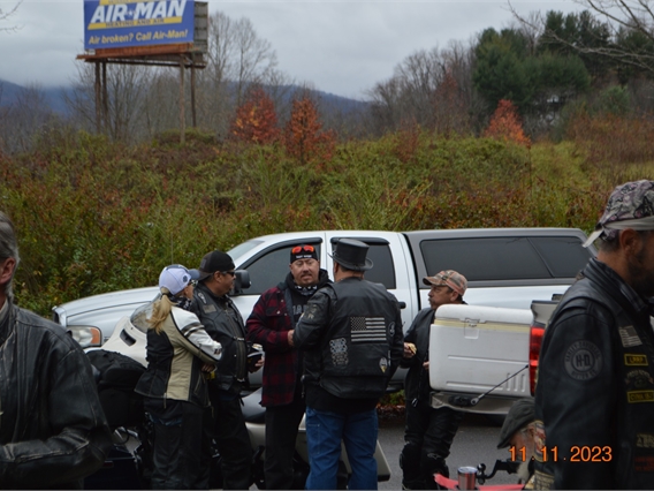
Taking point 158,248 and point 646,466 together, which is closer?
point 646,466

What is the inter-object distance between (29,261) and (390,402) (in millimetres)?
5965

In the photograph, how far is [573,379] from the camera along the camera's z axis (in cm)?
238

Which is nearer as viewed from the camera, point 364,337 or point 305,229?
point 364,337

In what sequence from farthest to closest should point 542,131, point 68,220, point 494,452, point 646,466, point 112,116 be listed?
1. point 542,131
2. point 112,116
3. point 68,220
4. point 494,452
5. point 646,466

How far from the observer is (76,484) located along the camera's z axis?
2843 mm

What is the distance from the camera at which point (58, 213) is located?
1172 centimetres

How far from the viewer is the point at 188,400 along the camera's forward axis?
5631 mm

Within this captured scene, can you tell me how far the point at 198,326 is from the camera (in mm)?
5659

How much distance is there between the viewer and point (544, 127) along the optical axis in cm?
3836

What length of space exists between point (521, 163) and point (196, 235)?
14.6 m

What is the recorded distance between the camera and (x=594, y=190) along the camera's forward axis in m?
15.3

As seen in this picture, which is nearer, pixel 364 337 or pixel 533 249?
pixel 364 337

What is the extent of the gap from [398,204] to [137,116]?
21899 mm

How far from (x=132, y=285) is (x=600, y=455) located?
32.5 feet

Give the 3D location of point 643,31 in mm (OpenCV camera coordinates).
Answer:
(3445, -2328, 8407)

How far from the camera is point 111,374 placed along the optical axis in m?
5.57

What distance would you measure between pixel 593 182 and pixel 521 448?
55.0 feet

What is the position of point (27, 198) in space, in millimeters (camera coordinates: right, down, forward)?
(-4595, -714, 11645)

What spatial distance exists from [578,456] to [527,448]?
62.4 inches

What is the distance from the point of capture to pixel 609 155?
2506 cm

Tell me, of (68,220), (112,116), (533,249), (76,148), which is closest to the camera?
(533,249)

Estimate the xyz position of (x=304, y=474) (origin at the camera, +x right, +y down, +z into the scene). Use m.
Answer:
(-0.18, 1.80, 6.01)
